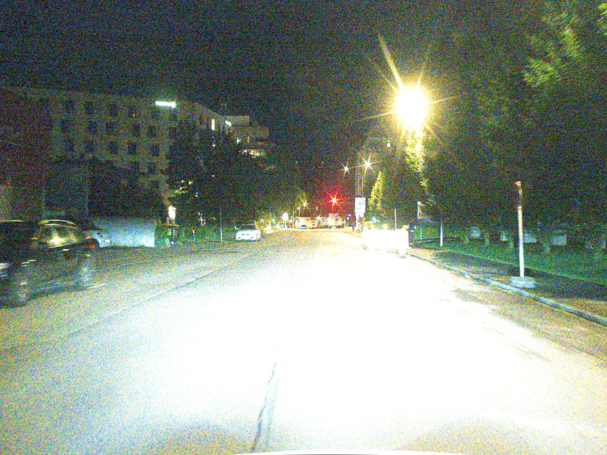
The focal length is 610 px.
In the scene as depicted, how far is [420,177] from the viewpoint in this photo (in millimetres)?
37603

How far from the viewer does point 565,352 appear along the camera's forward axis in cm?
740

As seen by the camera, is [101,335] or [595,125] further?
[595,125]

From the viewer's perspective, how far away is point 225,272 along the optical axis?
18799 millimetres

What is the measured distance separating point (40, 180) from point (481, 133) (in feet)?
76.6

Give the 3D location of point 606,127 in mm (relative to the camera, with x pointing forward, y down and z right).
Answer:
(14719, -2327, 7406)

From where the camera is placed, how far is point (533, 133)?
61.0 ft

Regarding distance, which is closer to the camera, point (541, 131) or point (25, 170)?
point (541, 131)

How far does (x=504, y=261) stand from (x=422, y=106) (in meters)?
13.6

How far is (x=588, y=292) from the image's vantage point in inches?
509

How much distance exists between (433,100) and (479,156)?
5.88m

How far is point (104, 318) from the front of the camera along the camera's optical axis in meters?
9.71

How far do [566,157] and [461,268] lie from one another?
19.4 feet

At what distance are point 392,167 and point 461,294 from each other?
4566cm

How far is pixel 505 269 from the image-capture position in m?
19.2

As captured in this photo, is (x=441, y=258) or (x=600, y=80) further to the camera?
(x=441, y=258)

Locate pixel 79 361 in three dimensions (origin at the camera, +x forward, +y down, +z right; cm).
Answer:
(663, 136, -238)

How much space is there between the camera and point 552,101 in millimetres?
15682

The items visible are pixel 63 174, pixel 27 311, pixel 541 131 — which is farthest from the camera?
pixel 63 174

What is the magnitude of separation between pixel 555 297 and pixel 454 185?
1705 centimetres

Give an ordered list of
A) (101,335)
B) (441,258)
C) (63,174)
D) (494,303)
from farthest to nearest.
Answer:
(63,174)
(441,258)
(494,303)
(101,335)

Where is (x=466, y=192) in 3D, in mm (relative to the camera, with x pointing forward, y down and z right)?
(28582, -1578, 7671)

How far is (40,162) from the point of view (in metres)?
32.7
